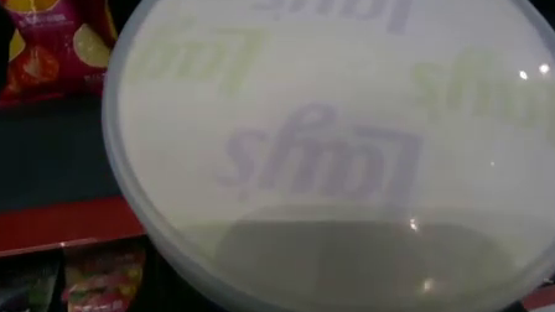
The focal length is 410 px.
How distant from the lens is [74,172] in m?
0.383

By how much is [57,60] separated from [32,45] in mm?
28

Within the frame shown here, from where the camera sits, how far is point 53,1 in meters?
0.441

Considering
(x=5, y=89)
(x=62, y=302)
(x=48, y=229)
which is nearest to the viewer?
(x=48, y=229)

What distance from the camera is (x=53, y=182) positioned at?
0.373 metres

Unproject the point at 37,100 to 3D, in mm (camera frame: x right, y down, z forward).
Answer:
(-286, -65, 479)

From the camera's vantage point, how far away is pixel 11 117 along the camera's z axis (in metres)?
0.456

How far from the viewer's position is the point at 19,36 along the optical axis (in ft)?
1.507

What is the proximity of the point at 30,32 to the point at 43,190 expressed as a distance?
190 millimetres

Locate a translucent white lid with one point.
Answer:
(351,128)

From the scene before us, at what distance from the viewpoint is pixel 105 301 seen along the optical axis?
0.671 meters

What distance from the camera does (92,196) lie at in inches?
14.04

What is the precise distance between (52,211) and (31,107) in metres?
0.185

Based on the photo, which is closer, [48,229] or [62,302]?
[48,229]

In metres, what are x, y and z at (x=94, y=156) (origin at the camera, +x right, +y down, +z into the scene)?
(-0.183, 0.001, 0.401)

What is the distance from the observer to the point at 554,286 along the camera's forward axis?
2.538 feet

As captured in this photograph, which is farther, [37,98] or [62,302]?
[62,302]

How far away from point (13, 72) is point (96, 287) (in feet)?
1.317
